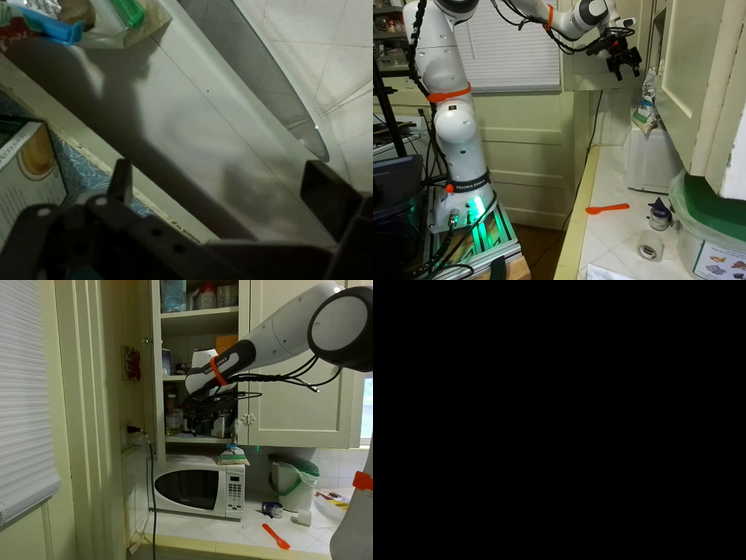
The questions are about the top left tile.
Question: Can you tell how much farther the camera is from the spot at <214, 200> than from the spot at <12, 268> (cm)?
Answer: Approximately 31 centimeters.

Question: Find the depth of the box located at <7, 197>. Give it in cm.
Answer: Estimated at 19 centimeters.

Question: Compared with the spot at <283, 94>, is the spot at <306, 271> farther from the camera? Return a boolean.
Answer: False

